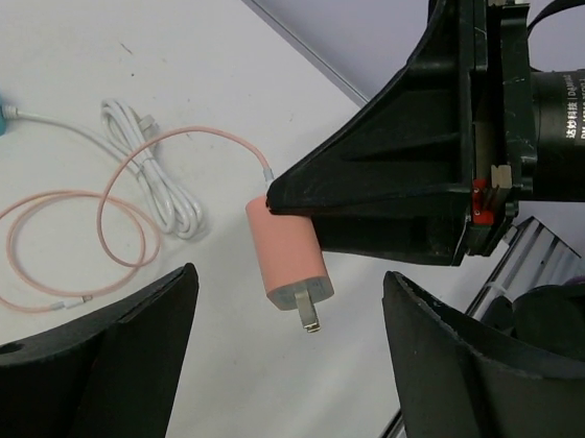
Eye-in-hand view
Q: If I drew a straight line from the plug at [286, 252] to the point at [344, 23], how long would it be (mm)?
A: 616mm
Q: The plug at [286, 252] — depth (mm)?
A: 165mm
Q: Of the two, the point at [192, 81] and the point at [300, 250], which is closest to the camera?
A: the point at [300, 250]
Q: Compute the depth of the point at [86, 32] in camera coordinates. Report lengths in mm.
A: 527mm
